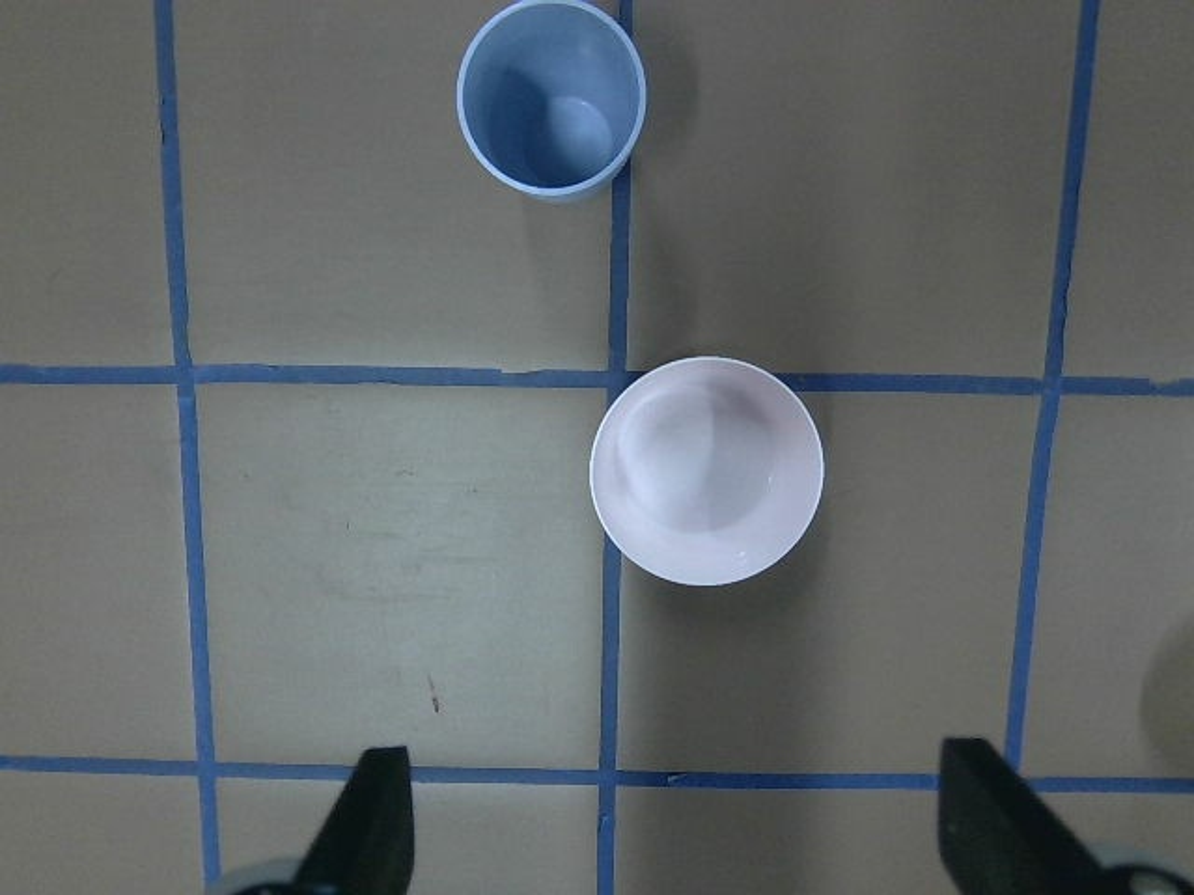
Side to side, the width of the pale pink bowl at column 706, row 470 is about 12 cm.
